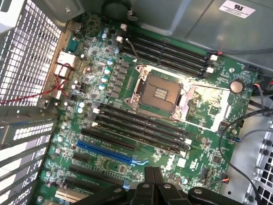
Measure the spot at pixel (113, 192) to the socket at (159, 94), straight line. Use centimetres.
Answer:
19.9 centimetres
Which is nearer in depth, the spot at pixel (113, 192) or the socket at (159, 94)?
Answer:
The spot at pixel (113, 192), I think.
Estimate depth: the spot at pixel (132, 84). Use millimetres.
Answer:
Estimated at 280 millimetres.
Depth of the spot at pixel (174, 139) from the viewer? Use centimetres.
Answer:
The depth is 27.6 centimetres.
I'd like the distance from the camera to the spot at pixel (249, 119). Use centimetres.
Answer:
It's 29.4 centimetres away.
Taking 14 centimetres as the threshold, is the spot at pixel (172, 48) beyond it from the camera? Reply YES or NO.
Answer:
YES
